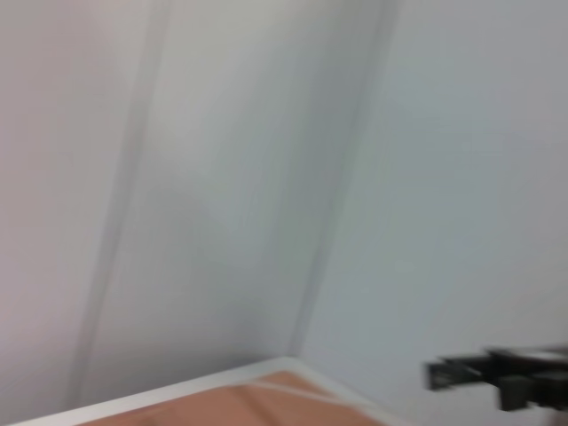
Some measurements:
How far is the spot at 474,251 from where the picture was taken? 81.3 cm.
Which one's further back, the spot at 421,254 or the spot at 149,400? The spot at 421,254.
Need depth of the spot at 189,341 from the camera. 83.3 cm.
Say how far the spot at 421,254 is from the spot at 403,112. 23.2 cm.
Estimate how far from the lens the spot at 160,391 is. 72.7 cm.
Depth to the spot at 403,112, please. 88.1 cm.
